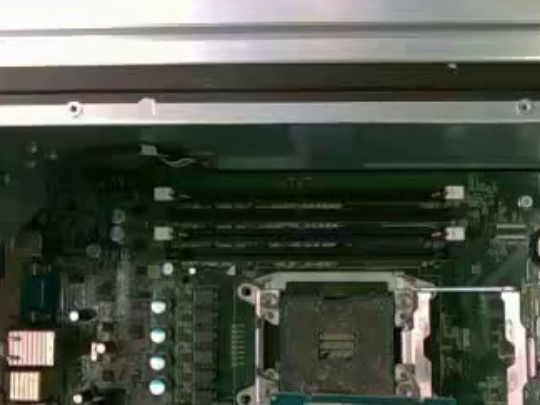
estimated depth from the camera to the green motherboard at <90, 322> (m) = 0.353
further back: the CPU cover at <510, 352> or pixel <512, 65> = CPU cover at <510, 352>
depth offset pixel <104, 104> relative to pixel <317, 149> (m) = -0.092
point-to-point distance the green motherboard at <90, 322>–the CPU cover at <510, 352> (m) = 0.220
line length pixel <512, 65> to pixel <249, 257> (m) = 0.187
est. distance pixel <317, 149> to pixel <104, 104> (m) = 0.117
